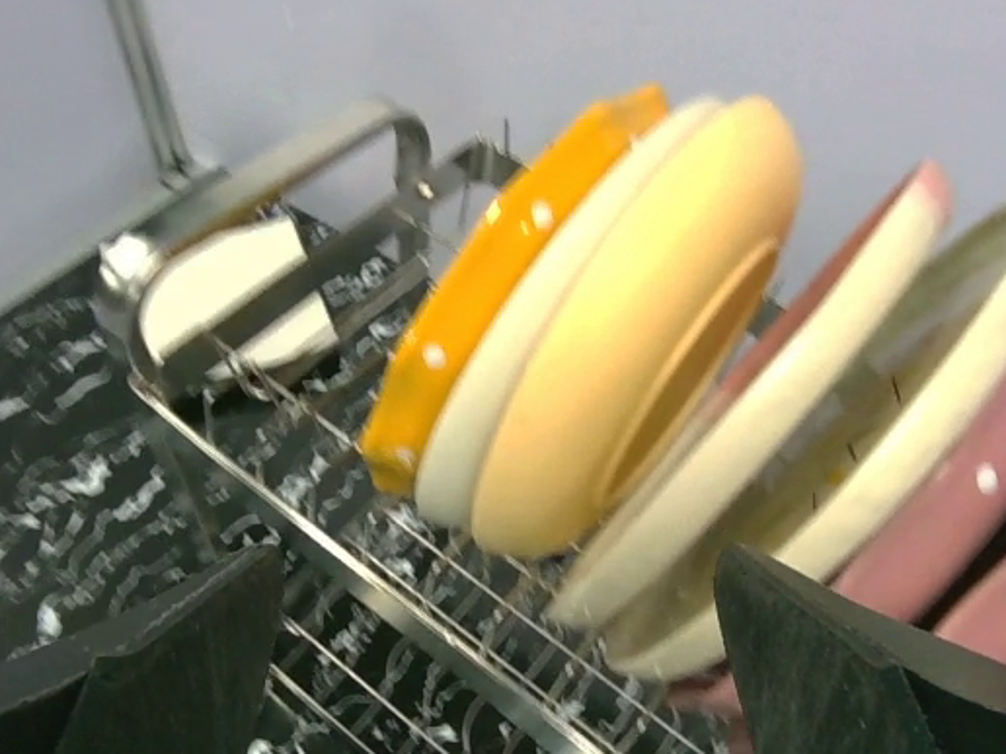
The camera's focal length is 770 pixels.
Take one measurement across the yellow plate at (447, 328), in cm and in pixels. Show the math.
Actual span: about 15.5 cm
Edges: (369, 468), (618, 98)
Apparent span = sqrt((618 - 369)^2 + (468 - 98)^2) = 446 px
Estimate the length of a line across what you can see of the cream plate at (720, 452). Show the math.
Actual span: about 17.5 cm
Edges: (569, 625), (949, 185)
Apparent span = sqrt((949 - 569)^2 + (625 - 185)^2) = 581 px
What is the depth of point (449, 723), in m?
0.623
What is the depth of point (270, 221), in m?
0.922
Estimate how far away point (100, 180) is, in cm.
92.7
